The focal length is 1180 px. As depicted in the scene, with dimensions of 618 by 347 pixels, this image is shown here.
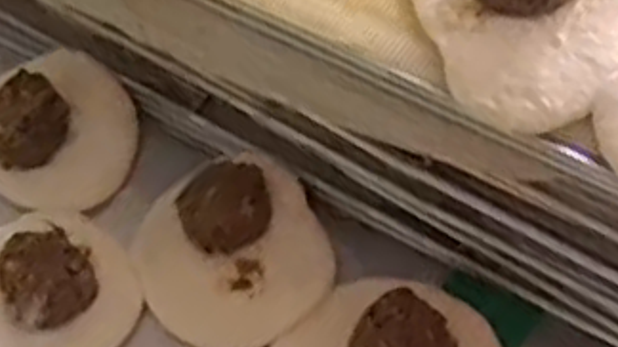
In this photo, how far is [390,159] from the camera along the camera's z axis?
1.565ft

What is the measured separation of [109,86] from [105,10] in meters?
0.05

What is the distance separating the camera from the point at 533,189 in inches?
17.45

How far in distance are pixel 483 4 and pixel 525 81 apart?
0.139 feet

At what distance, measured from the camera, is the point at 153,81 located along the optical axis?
1.876ft

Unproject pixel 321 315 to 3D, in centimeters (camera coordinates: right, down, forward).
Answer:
(0.5, 6.0, 50.1)

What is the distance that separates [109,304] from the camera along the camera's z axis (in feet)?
1.68

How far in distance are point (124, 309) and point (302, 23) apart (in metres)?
0.15

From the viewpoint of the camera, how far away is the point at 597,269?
448 millimetres

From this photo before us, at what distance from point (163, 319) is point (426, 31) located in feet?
0.55

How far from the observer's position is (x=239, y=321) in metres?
0.50

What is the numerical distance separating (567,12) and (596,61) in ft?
0.09

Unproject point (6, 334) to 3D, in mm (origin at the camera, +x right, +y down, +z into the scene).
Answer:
(-130, 69, 507)

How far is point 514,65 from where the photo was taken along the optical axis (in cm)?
43.1

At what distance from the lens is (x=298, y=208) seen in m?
0.53

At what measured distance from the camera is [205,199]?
1.687 ft

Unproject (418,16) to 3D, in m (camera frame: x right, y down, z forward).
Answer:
(0.042, -0.061, 0.458)

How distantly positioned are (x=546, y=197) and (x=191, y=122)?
19.3 centimetres
